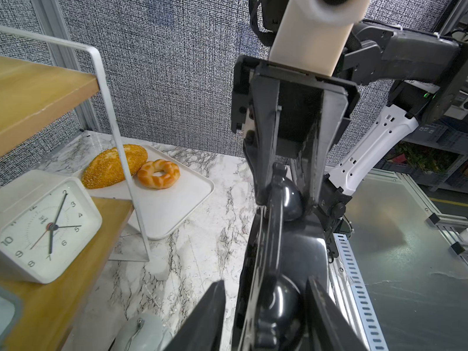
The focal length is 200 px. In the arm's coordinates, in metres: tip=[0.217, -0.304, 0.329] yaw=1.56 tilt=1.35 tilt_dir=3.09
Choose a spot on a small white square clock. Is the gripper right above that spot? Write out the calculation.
Small white square clock: at (38, 220)
Where the gripper would land: (262, 289)
Error right in the image ≈ -0.204 m
Error up in the image ≈ 0.081 m
Image right, in the arm's axes = (cos(yaw), sin(yaw)) = (cos(1.56), sin(1.56)) = (0.011, 1.000)
Image up, in the arm's axes = (-sin(yaw), cos(yaw)) = (-1.000, 0.011)
Move = error right × image right + error up × image up = -0.204 × (0.011, 1.000) + 0.081 × (-1.000, 0.011) = (-0.083, -0.203) m
New position = tip + move = (0.217, -0.304) + (-0.083, -0.203) = (0.134, -0.507) m
Length of the move = √((-0.083)² + (-0.203)²) = 0.219 m
Lined up (within 0.02 m)? 0.219 ≥ 0.02, so no
